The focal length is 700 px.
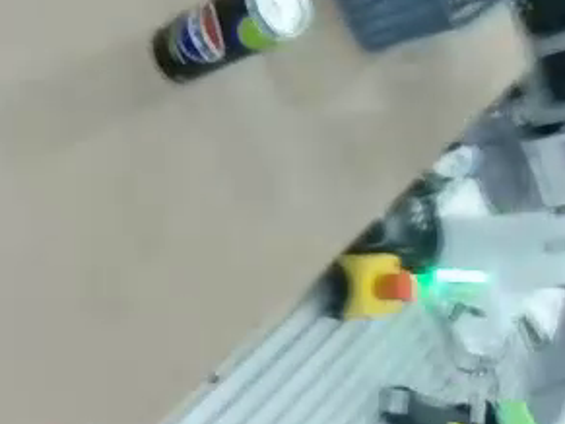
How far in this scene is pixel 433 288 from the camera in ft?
3.272

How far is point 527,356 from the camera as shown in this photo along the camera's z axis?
1.199m

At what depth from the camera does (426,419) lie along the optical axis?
3.064 feet

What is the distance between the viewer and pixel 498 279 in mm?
956

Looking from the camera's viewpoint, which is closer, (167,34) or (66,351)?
(66,351)

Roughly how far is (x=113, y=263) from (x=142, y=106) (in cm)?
13.2

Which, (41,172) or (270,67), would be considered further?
(270,67)

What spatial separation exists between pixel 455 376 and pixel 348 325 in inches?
9.71

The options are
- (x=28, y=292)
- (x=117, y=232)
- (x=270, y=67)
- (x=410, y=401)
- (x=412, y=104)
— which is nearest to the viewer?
(x=28, y=292)

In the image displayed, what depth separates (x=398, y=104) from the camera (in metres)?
0.794

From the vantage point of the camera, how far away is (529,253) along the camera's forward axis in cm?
91.3

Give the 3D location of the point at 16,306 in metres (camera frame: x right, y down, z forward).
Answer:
(-0.190, 0.067, 0.477)

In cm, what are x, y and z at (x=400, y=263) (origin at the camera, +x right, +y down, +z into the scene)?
(15.8, 6.8, 93.1)

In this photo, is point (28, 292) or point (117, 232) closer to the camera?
point (28, 292)

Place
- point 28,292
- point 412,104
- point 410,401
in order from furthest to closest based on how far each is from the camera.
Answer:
point 410,401
point 412,104
point 28,292

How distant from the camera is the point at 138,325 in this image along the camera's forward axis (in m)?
0.544

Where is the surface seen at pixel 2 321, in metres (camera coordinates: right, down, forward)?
(-0.197, 0.077, 0.468)

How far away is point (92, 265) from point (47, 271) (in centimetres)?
3.8

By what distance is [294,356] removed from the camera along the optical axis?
0.833 meters

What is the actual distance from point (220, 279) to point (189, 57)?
0.619ft

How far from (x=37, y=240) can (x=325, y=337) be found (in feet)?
1.523

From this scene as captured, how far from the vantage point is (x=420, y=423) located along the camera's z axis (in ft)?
3.041

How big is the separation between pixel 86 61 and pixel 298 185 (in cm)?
23.8
